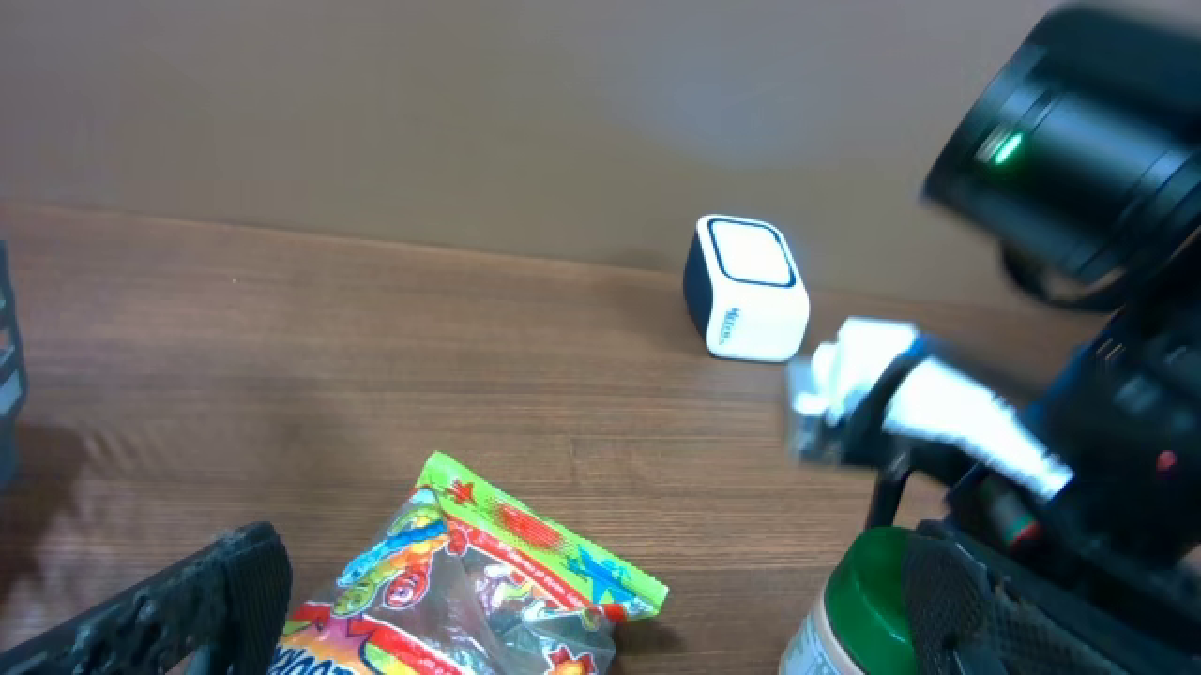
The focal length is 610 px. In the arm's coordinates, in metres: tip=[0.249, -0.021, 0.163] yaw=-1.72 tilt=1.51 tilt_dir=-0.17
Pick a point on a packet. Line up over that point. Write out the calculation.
Packet: pixel (481, 593)
Going straight down, the gripper lands: below the image
Offset right in the image ≈ -0.021 m
Offset up in the image ≈ 0.108 m
Image right, in the arm's axes = (cos(yaw), sin(yaw)) = (cos(-1.72), sin(-1.72)) = (-0.149, -0.989)
Image up, in the arm's axes = (-sin(yaw), cos(yaw)) = (0.989, -0.149)
Move = offset right × image right + offset up × image up = -0.021 × (-0.149, -0.989) + 0.108 × (0.989, -0.149) = (0.110, 0.005) m
New position = tip + move = (0.249, -0.021) + (0.110, 0.005) = (0.359, -0.016) m
Distance to move = √(0.110² + 0.005²) = 0.110 m
Lined up before moving (within 0.02 m)? 0.110 ≥ 0.02, so no
